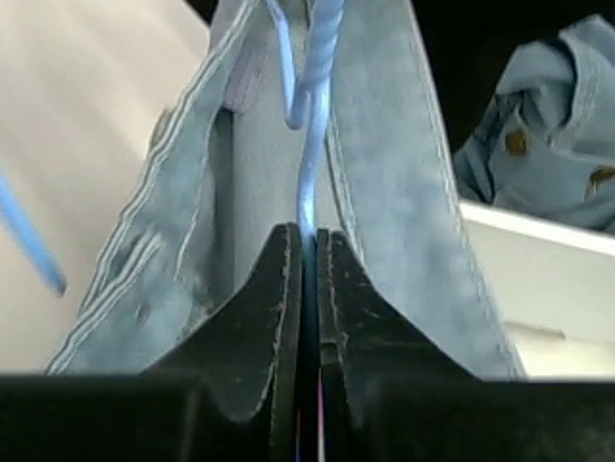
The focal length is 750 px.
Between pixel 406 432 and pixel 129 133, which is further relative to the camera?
pixel 129 133

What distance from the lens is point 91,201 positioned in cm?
60.7

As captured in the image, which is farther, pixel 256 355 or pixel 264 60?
pixel 264 60

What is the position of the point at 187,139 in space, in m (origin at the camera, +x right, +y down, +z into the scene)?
(-0.039, -0.030, 0.243)

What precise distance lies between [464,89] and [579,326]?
0.858ft

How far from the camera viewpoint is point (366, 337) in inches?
3.60

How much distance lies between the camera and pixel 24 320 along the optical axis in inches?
21.44

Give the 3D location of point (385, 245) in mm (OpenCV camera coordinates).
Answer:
(25, 4, 238)

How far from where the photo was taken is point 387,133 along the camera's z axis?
0.259m

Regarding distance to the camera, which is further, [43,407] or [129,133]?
[129,133]

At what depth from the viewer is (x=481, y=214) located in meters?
0.454

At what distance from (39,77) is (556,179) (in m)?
0.452

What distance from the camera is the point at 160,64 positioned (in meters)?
0.699

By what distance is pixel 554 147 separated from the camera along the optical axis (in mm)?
472

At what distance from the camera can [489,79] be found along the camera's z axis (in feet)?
1.324

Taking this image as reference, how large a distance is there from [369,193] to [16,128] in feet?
1.554

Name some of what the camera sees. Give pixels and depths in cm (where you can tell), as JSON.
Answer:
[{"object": "skirt", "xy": [381, 124], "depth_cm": 26.2}, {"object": "hanger wire", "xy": [327, 29]}]

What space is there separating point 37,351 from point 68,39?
1.022ft
